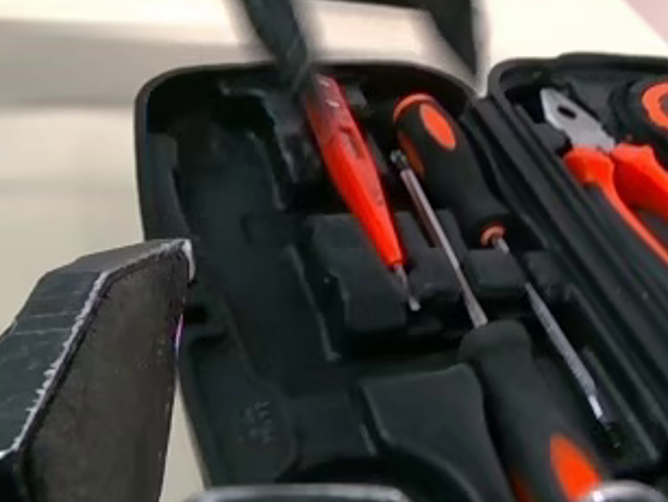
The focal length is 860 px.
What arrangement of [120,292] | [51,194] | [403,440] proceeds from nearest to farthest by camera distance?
[120,292], [403,440], [51,194]

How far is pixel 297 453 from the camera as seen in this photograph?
0.738 feet

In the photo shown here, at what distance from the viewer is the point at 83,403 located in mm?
69

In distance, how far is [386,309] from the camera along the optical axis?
0.870ft

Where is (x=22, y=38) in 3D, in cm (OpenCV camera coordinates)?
(-13.6, -9.4, 38.5)

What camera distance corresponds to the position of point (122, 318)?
8.0 centimetres

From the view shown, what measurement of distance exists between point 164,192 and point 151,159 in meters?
0.014

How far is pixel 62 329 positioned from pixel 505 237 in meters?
0.250

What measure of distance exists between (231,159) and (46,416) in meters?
0.270

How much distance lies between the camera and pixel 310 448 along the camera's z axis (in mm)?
227

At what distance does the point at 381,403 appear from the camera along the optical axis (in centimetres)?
23.6

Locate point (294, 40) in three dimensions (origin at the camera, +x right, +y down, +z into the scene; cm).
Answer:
(-1.3, -7.4, 30.0)

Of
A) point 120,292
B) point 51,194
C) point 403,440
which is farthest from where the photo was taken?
point 51,194

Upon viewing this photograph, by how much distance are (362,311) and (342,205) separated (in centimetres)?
6.1

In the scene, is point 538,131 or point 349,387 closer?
point 349,387

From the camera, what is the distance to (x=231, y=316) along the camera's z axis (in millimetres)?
261

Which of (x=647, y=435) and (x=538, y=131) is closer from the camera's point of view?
(x=647, y=435)

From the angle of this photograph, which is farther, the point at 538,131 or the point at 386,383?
the point at 538,131

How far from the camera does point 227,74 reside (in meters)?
0.330

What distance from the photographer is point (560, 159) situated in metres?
0.320

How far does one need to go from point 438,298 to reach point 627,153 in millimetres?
120

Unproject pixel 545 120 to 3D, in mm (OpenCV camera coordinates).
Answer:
(91, -57, 363)

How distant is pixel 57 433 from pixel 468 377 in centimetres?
19.0
